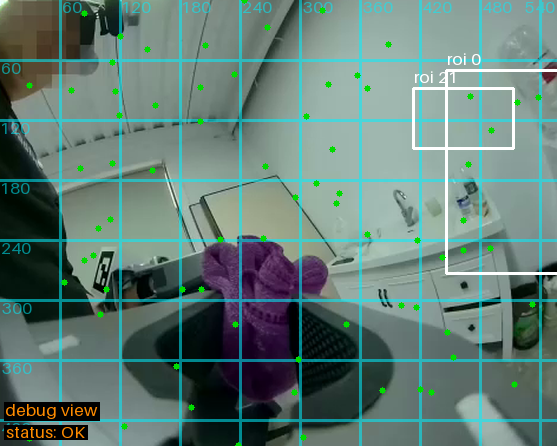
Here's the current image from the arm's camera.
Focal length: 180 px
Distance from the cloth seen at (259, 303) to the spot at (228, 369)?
5.3 cm
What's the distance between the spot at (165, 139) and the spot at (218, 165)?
~76.4 cm
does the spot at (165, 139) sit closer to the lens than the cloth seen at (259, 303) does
nope
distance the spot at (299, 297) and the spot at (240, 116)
approx 265.3 cm
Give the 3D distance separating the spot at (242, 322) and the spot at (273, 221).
164.1 cm
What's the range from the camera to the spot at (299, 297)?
It's roughly 10.0 cm from the lens.
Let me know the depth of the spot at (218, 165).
Looks like 206.9 cm.
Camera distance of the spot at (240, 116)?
Estimated at 219.7 cm.
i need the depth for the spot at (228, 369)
Roughly 9.6 cm from the viewpoint.
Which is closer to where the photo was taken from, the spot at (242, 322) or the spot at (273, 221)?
The spot at (242, 322) is closer to the camera.
